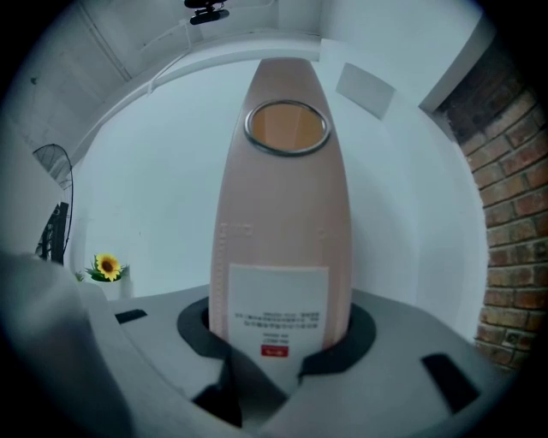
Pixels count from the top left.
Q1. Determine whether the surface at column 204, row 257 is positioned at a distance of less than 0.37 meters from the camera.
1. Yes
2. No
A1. 1

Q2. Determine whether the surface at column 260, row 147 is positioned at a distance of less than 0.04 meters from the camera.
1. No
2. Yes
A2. 1

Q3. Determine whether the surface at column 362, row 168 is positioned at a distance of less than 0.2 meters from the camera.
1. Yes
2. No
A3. 2

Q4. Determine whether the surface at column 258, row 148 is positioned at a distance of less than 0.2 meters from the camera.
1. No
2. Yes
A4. 2

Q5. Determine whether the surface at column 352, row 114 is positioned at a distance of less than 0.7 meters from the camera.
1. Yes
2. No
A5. 1

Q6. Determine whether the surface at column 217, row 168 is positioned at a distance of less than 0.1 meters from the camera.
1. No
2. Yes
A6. 1

